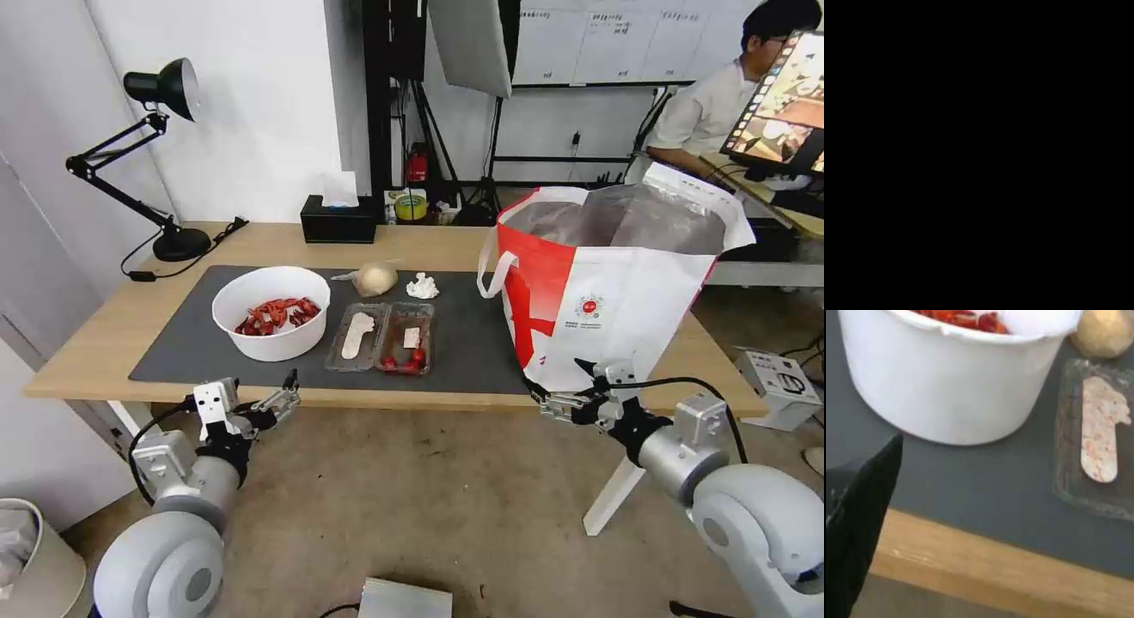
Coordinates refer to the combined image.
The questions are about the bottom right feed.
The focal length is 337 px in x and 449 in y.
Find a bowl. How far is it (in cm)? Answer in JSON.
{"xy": [942, 353], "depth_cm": 22.8}
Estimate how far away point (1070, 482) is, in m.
0.298
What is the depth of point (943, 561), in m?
0.225
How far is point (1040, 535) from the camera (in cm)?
25.5
